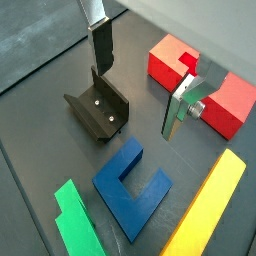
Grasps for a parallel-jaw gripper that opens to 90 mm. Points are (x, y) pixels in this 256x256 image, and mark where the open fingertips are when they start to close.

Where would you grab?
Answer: [[105, 219], [130, 188]]

